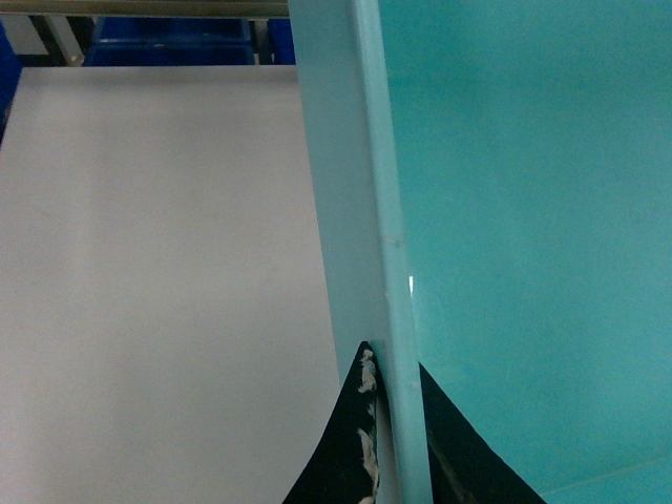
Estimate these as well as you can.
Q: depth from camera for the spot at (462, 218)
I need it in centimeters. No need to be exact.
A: Approximately 18 centimeters.
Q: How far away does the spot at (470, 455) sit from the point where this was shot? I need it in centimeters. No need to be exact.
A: Maybe 6 centimeters.
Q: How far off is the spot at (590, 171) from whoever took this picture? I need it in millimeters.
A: About 198 millimeters.
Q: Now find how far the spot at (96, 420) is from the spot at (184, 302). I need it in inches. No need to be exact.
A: The distance is about 4 inches.
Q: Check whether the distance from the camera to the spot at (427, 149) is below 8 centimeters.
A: no
